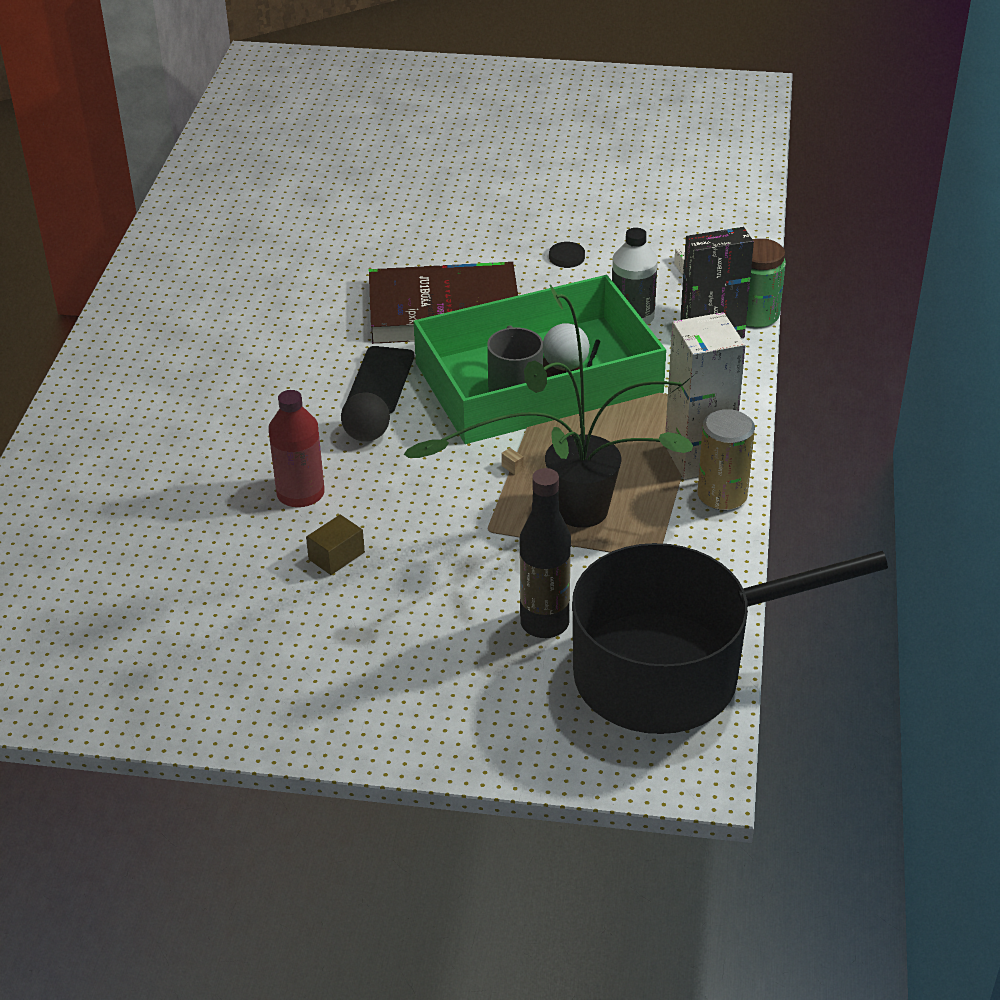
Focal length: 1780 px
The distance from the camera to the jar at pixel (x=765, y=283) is 2.57 metres.
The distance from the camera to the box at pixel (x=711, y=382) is 2.27 metres.
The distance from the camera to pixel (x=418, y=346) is 2.54 metres.
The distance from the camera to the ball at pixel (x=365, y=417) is 2.40 metres.
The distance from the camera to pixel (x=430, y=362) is 2.50 metres.
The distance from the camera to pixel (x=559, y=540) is 2.06 metres.
